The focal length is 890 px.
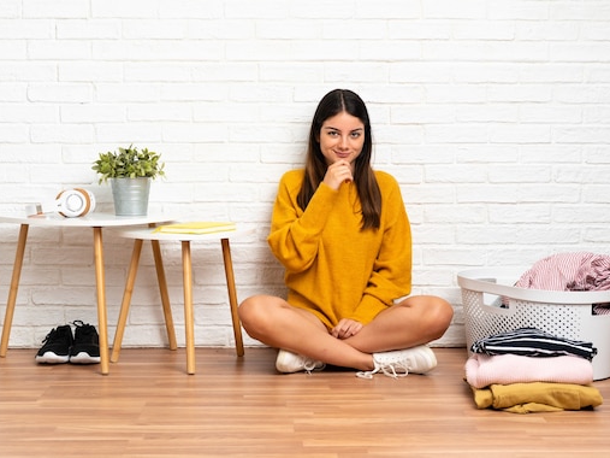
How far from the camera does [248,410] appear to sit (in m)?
2.53

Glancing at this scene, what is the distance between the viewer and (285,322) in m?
2.97

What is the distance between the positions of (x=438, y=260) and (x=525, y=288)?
0.63 meters

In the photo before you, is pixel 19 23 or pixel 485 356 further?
pixel 19 23

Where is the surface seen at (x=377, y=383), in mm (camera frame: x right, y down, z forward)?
(232, 497, 2869)

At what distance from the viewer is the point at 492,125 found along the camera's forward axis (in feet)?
11.3

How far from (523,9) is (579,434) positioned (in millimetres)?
1772

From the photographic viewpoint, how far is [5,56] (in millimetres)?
3392

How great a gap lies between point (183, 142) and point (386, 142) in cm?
78

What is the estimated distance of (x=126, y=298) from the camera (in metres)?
3.19

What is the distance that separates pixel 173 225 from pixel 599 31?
179 centimetres

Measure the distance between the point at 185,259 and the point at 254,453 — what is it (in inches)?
39.4

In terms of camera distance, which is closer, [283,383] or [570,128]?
[283,383]

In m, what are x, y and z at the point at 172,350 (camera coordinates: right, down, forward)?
(-0.51, 0.46, 3.41)

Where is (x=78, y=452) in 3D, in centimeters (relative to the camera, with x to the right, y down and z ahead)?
(-54, 53, 214)

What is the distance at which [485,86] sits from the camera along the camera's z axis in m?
3.42

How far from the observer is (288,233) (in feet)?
10.3

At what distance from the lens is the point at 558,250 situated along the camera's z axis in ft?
11.4

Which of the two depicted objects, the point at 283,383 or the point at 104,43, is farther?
the point at 104,43

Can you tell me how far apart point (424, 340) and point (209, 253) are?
937mm

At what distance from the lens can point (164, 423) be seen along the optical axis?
239 centimetres
